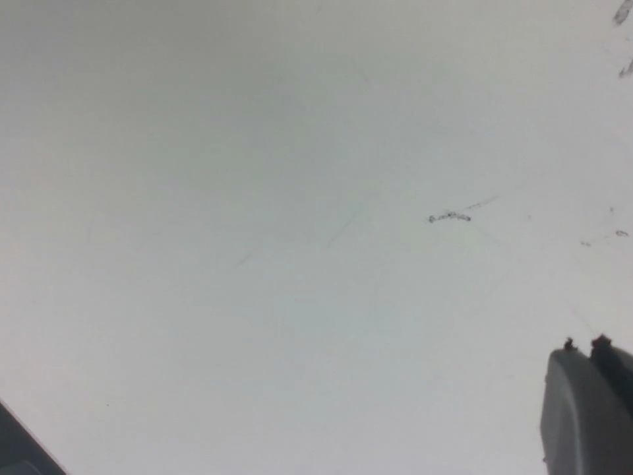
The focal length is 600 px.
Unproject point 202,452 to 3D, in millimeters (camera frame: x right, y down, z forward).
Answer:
(-46, 87, 243)

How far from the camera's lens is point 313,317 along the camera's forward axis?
0.796 feet

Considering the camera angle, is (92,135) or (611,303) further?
(92,135)

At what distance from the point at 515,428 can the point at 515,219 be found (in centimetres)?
8.0

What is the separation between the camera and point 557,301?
8.87 inches

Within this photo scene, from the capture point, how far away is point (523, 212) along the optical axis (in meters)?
0.233

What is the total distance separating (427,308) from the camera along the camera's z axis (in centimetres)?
23.4

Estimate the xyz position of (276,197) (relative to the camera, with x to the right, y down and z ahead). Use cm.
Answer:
(-1.7, -1.7, 25.3)

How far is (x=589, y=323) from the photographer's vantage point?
22.2 centimetres

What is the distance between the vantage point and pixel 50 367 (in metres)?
0.261

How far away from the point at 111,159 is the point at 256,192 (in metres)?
0.068

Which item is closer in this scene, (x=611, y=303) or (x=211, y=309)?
(x=611, y=303)

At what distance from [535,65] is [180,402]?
7.85 inches

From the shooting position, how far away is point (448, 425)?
22.6 centimetres

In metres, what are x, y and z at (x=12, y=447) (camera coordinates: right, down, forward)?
(-0.128, 0.089, 0.259)

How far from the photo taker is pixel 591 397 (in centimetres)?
9.0

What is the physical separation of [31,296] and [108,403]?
5.9 cm

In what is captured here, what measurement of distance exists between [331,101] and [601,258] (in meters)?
0.125

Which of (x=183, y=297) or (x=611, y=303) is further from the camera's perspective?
(x=183, y=297)

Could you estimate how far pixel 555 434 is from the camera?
0.290ft

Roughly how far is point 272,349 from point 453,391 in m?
0.074
